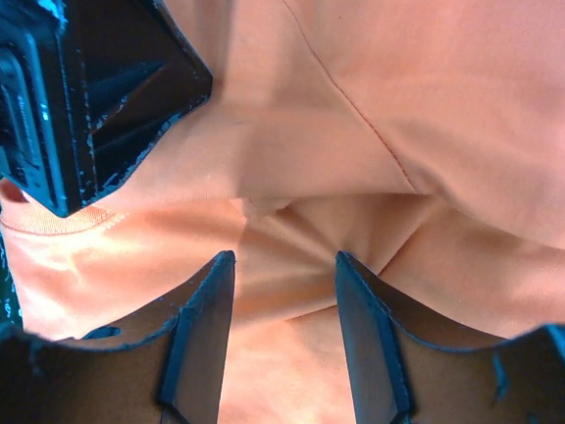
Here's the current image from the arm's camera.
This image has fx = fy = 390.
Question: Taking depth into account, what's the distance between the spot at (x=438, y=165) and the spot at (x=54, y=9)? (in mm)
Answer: Roughly 116mm.

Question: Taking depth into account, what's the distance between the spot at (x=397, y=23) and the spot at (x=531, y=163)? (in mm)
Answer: Roughly 64mm.

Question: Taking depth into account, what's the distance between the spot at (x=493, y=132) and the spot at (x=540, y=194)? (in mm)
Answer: Roughly 25mm.

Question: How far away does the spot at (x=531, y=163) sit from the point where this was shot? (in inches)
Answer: Roughly 4.7in.

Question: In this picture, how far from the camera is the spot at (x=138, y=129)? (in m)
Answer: Roughly 0.130m.

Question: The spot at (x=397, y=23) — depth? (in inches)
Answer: Roughly 5.1in.

